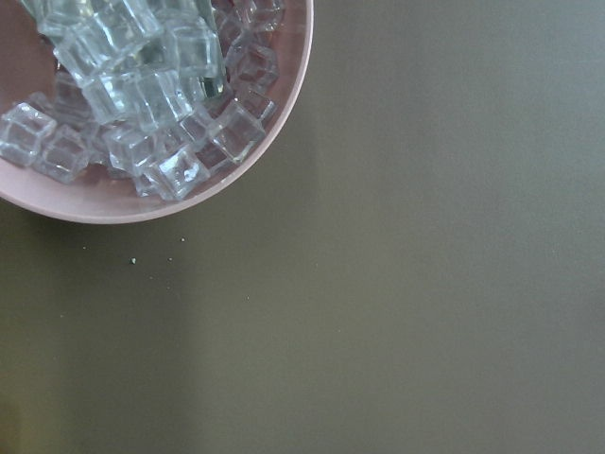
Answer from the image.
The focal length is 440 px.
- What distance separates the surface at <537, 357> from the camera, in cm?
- Its depth is about 32.5 centimetres.
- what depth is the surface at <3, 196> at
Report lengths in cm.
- Looks like 20.8 centimetres.
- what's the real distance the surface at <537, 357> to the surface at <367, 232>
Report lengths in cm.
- The distance is about 15.9 centimetres.
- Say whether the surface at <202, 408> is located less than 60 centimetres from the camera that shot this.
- yes
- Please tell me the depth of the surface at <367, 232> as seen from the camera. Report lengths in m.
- Approximately 0.313 metres.
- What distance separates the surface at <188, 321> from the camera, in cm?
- The surface at <188, 321> sits about 31.2 centimetres away.
